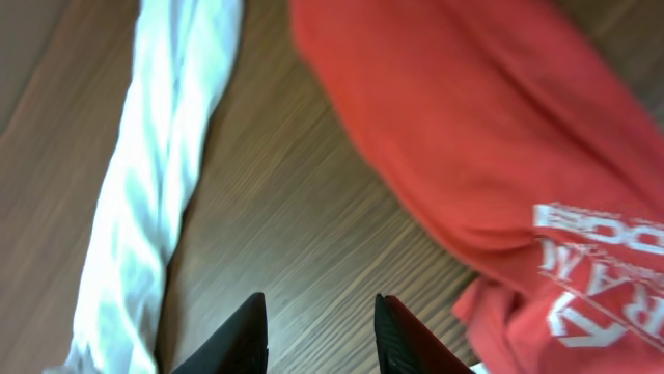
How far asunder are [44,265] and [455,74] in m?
0.534

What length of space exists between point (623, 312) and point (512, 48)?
0.564ft

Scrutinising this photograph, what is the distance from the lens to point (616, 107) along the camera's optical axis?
0.654 feet

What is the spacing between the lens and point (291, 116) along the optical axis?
0.988 ft

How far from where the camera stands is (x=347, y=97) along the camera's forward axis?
0.269m

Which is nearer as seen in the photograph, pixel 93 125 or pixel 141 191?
pixel 141 191

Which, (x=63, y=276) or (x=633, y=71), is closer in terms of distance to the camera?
(x=633, y=71)

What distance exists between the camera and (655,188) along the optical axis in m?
0.183

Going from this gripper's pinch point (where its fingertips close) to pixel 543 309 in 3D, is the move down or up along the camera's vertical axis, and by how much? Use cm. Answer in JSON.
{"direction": "down", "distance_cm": 4.2}

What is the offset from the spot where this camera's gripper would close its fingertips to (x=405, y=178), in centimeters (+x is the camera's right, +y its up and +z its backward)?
(5.7, 4.1, -15.5)

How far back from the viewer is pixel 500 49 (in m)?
0.219

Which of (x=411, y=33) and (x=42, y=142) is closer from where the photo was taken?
(x=411, y=33)

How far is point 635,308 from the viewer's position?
0.618 ft

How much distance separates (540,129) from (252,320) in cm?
21.1

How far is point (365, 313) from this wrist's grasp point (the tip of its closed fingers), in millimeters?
192

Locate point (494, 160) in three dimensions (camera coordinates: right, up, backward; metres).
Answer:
(0.109, 0.017, -0.220)

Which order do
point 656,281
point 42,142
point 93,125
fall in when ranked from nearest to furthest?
point 656,281, point 93,125, point 42,142

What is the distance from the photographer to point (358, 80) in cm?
26.2

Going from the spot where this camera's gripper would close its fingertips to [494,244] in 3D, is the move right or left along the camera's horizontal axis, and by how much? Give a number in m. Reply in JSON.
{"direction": "right", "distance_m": 0.111}

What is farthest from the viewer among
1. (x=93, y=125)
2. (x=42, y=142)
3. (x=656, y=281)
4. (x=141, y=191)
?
(x=42, y=142)

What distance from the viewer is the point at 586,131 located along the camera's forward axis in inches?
7.83

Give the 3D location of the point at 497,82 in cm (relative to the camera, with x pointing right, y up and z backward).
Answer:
(11.0, 6.8, -21.9)

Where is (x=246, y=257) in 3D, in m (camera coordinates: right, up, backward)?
(-0.077, -0.067, -0.316)

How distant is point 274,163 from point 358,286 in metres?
0.130

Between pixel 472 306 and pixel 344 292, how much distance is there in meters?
0.098

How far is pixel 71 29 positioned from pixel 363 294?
481 mm

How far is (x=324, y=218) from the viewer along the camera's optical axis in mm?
287
